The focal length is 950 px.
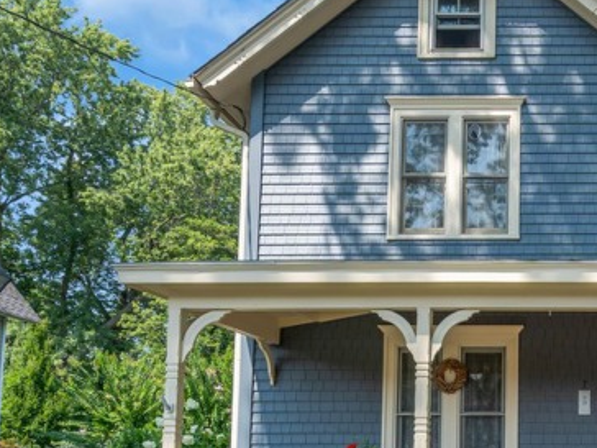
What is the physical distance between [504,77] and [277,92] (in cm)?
286

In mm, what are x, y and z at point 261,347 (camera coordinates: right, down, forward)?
(-432, 1473, 11441)

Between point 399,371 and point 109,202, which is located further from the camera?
point 109,202

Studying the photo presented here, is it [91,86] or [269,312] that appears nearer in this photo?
[269,312]

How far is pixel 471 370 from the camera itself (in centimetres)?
1137

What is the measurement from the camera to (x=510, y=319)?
11.2 m

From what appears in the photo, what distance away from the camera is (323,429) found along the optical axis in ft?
37.5

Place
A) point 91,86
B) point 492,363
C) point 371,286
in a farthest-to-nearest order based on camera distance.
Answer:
point 91,86, point 492,363, point 371,286

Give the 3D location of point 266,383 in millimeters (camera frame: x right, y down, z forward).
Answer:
(-388, 1959, 11738)

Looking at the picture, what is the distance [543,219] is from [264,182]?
11.5 ft

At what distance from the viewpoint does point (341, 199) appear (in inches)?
468

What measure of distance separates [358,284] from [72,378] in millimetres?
18254

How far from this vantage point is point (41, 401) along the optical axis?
25242mm

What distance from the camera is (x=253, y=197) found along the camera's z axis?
482 inches

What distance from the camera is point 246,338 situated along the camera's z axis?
1196 centimetres

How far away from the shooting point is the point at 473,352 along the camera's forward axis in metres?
11.4

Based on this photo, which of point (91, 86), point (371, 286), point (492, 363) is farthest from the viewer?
point (91, 86)

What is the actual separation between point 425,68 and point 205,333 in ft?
58.2

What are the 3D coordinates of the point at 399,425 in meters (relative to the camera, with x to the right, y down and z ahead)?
(1.22, 2.46, 11.38)

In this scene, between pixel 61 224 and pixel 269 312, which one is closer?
pixel 269 312

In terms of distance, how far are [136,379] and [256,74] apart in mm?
8134

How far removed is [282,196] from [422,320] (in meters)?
3.41

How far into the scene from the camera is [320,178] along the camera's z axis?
473 inches
